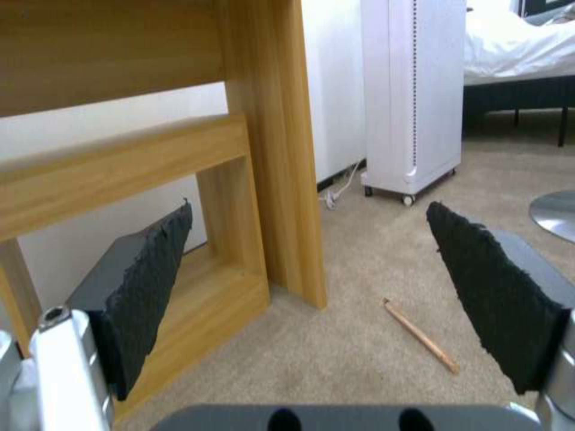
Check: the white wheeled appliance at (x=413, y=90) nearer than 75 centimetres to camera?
Nope
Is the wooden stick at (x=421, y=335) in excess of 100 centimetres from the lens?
Nope
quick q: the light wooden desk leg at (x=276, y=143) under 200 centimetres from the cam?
Yep
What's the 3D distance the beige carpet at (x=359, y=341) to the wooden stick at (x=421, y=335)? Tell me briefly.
15.7 centimetres or so.
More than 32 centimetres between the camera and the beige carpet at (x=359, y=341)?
Yep
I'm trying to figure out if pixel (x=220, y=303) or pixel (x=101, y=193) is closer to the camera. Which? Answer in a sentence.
The closer one is pixel (x=101, y=193).
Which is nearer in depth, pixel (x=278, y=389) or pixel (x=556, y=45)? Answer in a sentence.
Pixel (x=278, y=389) is in front.
